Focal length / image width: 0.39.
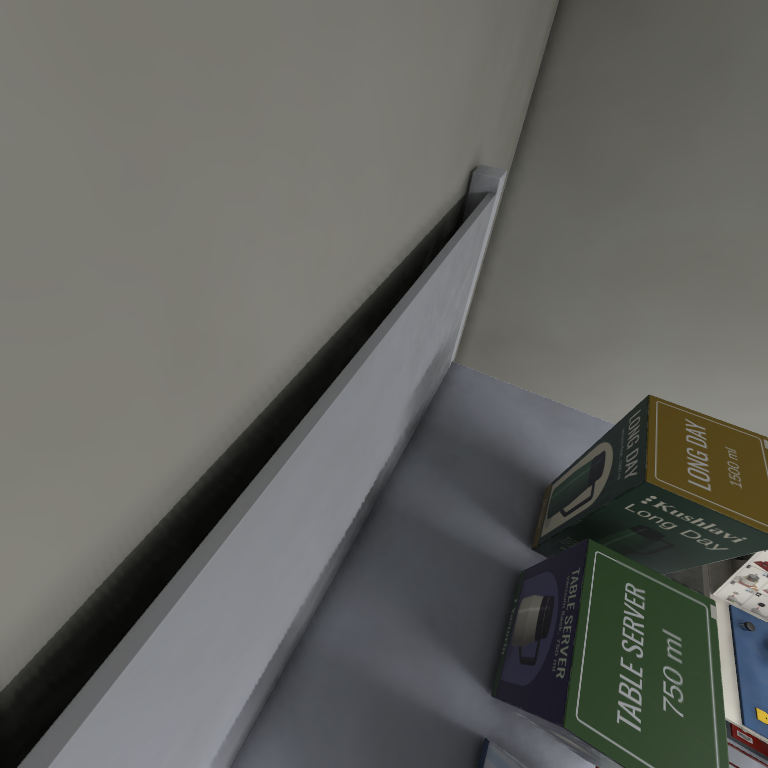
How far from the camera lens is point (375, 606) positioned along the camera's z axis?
0.50 m

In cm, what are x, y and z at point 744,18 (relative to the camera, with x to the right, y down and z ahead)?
(56.7, -57.5, 51.5)

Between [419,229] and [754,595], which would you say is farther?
[754,595]

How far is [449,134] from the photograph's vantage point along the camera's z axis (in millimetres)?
379

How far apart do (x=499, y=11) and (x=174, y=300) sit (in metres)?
0.49

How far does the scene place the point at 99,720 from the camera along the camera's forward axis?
0.15 m

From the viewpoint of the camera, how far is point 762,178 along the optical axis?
2.030 ft

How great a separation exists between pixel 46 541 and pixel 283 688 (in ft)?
1.48

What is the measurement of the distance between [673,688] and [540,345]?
36.82 inches

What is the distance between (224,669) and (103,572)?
0.15 metres

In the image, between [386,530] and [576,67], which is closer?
[386,530]

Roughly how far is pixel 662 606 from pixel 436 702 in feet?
1.02

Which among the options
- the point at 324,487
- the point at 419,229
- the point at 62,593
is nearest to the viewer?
the point at 62,593

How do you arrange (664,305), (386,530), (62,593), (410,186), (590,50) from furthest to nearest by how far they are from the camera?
(664,305)
(590,50)
(386,530)
(410,186)
(62,593)

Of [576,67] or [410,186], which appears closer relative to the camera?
[410,186]

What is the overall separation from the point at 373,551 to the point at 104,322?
0.53m

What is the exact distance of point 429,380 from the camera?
62.8cm

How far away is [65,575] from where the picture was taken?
162mm

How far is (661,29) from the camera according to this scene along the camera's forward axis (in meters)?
0.56

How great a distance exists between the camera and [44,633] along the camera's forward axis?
6.47 inches

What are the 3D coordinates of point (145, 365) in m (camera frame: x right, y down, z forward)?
(-0.114, -0.009, 0.157)

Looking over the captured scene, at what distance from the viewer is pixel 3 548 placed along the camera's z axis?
0.437ft

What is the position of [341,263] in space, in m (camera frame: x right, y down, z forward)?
(-0.036, -0.102, 0.278)
